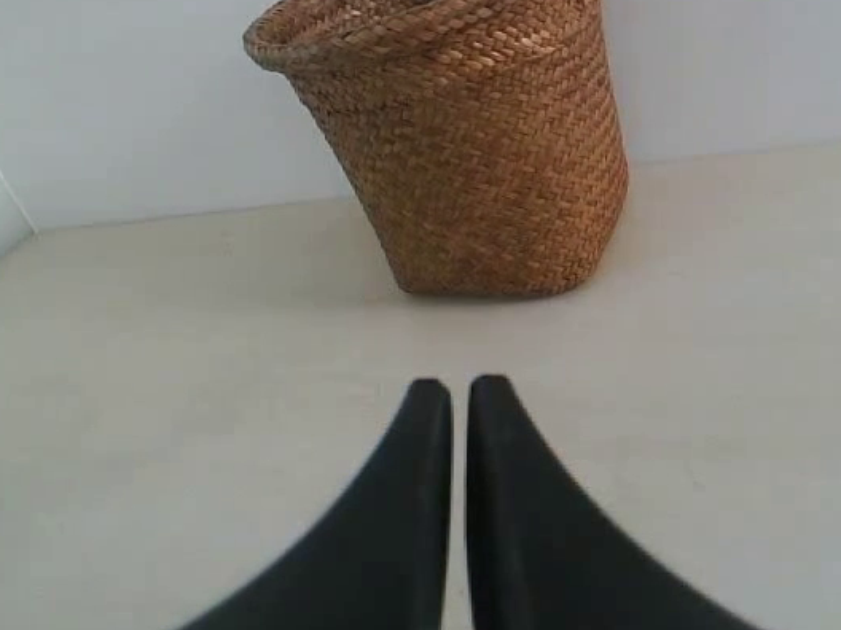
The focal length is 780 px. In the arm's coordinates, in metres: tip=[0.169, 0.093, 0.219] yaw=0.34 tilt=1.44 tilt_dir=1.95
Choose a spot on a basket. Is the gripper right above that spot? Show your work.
Basket: at (464, 115)
Going straight down, the gripper lands: below the picture
Gap right in the picture ≈ -0.021 m
Gap up in the picture ≈ 0.369 m
Picture right, in the arm's axes = (cos(yaw), sin(yaw)) = (cos(0.34), sin(0.34)) = (0.943, 0.333)
Picture up, in the arm's axes = (-sin(yaw), cos(yaw)) = (-0.333, 0.943)
Move = gap right × picture right + gap up × picture up = -0.021 × (0.943, 0.333) + 0.369 × (-0.333, 0.943) = (-0.143, 0.341) m
New position = tip + move = (0.169, 0.093) + (-0.143, 0.341) = (0.026, 0.434) m
Distance to move = √((-0.143)² + 0.341²) = 0.370 m
Lined up (within 0.02 m)? 0.370 ≥ 0.02, so no
